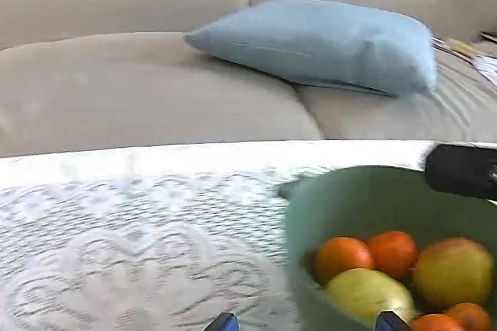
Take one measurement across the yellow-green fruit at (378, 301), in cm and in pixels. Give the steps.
Actual size ≈ 5.9 cm
Edge pixels: (333, 277), (411, 320)
Size in the image = √((411 - 333)² + (320 - 277)²) = 89 px
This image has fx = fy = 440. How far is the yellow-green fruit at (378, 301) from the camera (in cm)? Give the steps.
Depth = focal length · actual size / size in the image = 440 · 5.9 / 89 = 29.2 cm
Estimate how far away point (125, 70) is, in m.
0.69
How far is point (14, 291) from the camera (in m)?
0.29
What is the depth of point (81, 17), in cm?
97.1
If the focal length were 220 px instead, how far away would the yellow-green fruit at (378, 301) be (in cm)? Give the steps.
Depth = focal length · actual size / size in the image = 220 · 5.9 / 89 = 14.6 cm
